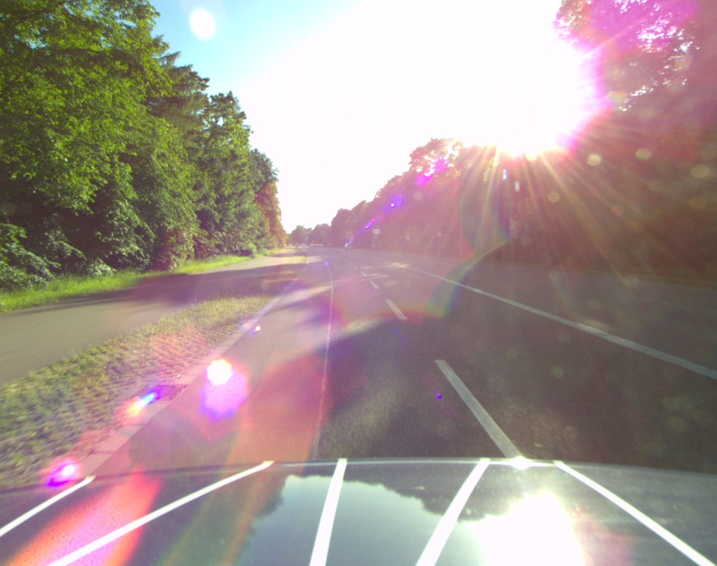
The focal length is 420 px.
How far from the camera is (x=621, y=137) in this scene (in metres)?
23.2

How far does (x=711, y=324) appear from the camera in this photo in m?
8.29

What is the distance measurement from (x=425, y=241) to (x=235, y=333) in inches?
2514

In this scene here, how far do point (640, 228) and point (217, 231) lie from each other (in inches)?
1126

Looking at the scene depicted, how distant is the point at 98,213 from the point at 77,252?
1.79m

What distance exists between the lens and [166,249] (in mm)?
20893

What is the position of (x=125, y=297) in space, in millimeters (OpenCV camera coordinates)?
(-7383, 412, 13080)

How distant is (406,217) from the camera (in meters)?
70.7

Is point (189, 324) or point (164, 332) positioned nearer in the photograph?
point (164, 332)

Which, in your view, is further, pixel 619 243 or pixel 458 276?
pixel 619 243

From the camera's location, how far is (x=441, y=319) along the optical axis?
362 inches

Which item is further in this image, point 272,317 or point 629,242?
point 629,242

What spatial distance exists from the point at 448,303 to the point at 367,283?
20.0 feet

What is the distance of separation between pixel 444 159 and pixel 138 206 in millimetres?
54012

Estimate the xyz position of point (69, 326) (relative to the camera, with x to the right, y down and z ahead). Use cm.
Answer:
(-607, 88, 867)

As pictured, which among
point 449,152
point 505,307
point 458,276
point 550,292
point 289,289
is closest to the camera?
point 505,307

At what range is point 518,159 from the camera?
3620 centimetres

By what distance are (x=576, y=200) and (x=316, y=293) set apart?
19.3 metres

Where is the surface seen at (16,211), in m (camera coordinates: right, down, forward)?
(-11.40, -2.40, 13.43)

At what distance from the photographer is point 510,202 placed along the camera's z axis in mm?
37069

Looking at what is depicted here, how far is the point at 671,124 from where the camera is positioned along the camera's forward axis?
18.2m

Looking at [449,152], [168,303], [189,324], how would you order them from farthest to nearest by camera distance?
[449,152]
[168,303]
[189,324]

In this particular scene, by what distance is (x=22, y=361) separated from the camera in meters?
6.11
